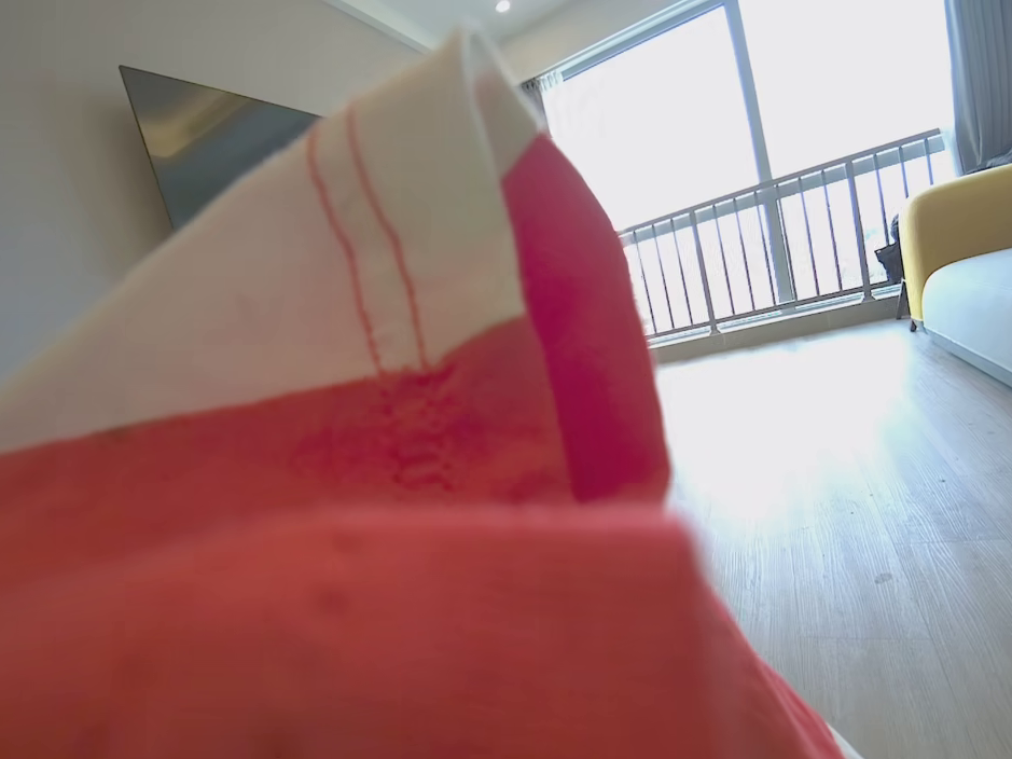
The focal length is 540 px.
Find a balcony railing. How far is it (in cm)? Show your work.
Location: (759, 254)
Endpoints: (777, 179), (817, 305)
Apparent span = sqrt((817 - 777)^2 + (305 - 179)^2) = 132 px
Actual span ≈ 79.3 cm
Depth = focal length * actual span / apparent span = 540 * 79.3 / 132 = 324.4 cm
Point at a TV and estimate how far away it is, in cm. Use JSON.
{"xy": [213, 130], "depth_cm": 176.8}
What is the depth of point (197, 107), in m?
1.729
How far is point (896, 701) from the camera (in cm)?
71.1
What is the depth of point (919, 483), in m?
1.231
